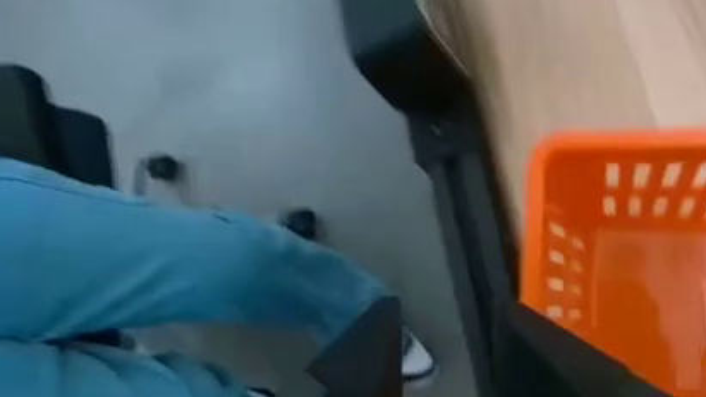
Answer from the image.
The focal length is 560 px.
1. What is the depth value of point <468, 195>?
198 mm
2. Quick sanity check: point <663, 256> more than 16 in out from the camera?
No
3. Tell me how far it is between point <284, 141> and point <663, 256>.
799 mm
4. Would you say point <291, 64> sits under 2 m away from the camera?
Yes
